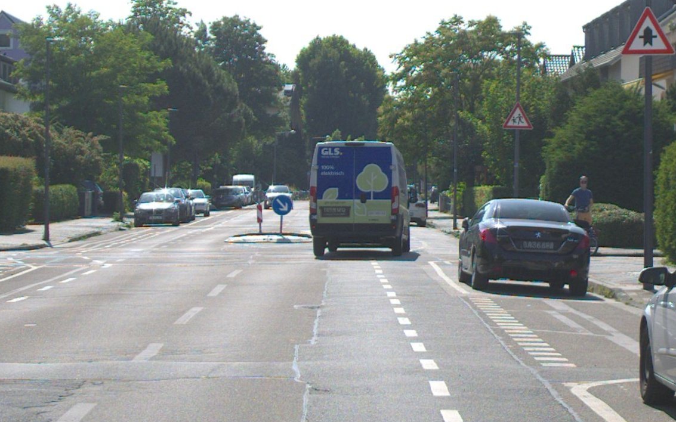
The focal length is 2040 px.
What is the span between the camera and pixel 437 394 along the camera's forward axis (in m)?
14.9

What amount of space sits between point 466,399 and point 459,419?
1232 millimetres

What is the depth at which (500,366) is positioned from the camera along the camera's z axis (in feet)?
56.1

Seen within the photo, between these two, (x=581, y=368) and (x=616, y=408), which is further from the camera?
(x=581, y=368)

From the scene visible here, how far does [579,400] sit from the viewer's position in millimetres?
14718

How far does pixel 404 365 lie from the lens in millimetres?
16930

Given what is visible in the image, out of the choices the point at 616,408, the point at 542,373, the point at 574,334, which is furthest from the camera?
the point at 574,334

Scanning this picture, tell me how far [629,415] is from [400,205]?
31387 mm

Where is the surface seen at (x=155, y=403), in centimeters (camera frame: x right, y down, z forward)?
(-126, 132, 1412)

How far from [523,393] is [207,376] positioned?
2.56m

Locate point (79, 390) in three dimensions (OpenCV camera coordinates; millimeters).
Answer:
(-1888, 1300, 14918)

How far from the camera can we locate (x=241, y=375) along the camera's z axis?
16152 mm

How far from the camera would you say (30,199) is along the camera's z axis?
67.0 meters

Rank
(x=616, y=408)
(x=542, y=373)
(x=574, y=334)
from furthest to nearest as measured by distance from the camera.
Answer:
1. (x=574, y=334)
2. (x=542, y=373)
3. (x=616, y=408)

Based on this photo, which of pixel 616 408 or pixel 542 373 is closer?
pixel 616 408

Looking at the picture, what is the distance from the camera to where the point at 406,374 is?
53.3 feet

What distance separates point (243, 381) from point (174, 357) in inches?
86.2

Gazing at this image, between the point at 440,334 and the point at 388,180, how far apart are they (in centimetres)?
2474

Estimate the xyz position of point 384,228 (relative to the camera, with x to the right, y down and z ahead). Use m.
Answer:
(1.02, 0.38, 45.16)

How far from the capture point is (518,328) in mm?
21804

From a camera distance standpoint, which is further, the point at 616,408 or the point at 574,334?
the point at 574,334

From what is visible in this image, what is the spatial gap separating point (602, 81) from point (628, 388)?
200 feet

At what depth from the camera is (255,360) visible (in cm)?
1708
